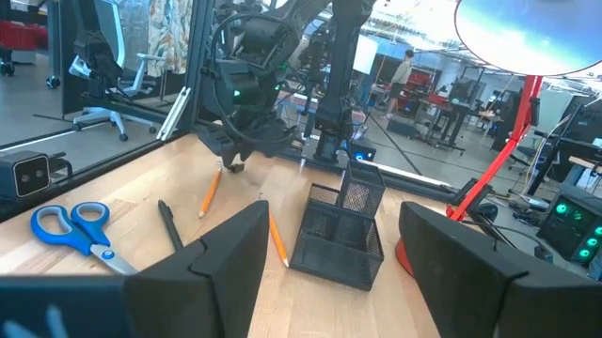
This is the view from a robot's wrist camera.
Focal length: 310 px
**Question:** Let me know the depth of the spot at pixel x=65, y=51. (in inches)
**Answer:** 118 inches

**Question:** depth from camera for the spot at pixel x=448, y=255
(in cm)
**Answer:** 8 centimeters

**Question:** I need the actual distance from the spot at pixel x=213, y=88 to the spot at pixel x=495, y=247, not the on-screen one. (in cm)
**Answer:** 43 centimeters

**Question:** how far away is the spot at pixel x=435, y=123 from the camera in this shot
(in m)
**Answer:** 4.44 meters

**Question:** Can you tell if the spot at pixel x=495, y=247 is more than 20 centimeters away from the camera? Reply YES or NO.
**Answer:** NO

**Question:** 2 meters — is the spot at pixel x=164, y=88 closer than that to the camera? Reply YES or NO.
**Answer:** NO

